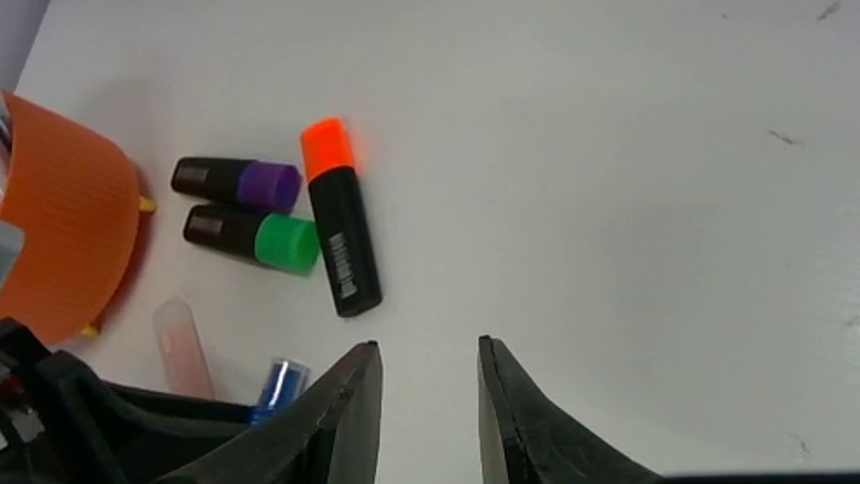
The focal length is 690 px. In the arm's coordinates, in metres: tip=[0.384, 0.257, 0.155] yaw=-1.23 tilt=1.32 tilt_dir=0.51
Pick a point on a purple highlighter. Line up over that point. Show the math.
Purple highlighter: pixel (259, 184)
Going straight down, the gripper lands at: (624, 432)
Gap right in the image ≈ -0.177 m
Gap up in the image ≈ 0.142 m
Image right, in the arm's axes = (cos(yaw), sin(yaw)) = (cos(-1.23), sin(-1.23)) = (0.334, -0.942)
Image up, in the arm's axes = (-sin(yaw), cos(yaw)) = (0.942, 0.334)
Move = gap right * image right + gap up * image up = -0.177 * (0.334, -0.942) + 0.142 * (0.942, 0.334) = (0.075, 0.214) m
Target = tip + move = (0.384, 0.257) + (0.075, 0.214) = (0.459, 0.471) m
Length of the move = sqrt(0.075^2 + 0.214^2) = 0.227 m
Lined up before the move (within 0.02 m)? 0.227 >= 0.02, so no
